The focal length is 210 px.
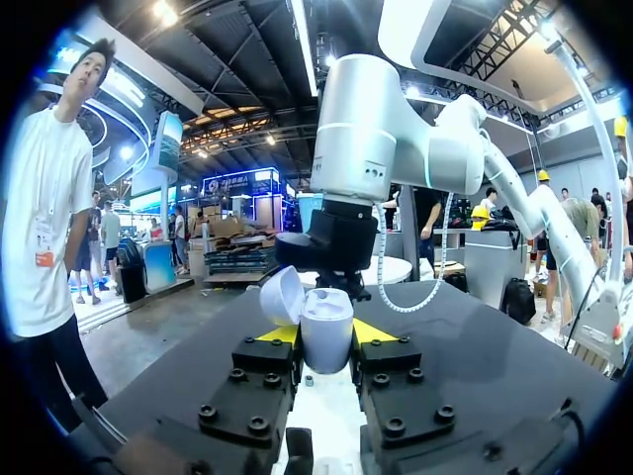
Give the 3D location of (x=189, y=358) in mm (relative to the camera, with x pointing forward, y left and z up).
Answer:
(244, 221, -189)

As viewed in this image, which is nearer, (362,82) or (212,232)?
(362,82)

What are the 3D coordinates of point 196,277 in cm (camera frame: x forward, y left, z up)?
(313.3, 229.1, -62.4)

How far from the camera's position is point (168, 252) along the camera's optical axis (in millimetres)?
2496

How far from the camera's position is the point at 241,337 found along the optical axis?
341 millimetres

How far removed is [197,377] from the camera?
0.20m

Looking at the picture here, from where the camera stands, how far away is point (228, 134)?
5023 mm

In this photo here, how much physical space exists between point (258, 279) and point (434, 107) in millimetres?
4872

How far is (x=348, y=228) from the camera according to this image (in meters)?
0.23

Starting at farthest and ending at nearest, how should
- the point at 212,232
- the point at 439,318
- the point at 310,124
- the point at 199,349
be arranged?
the point at 310,124 → the point at 212,232 → the point at 439,318 → the point at 199,349

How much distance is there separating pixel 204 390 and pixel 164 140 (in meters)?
3.48

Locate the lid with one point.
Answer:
(278, 296)

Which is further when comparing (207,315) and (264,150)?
(264,150)

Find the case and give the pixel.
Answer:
[326, 314]

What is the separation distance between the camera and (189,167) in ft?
17.26

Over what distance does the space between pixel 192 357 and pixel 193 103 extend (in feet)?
13.68

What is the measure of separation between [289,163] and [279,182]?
78.6 cm

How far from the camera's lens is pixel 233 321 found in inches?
16.31

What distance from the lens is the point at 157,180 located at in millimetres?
2666
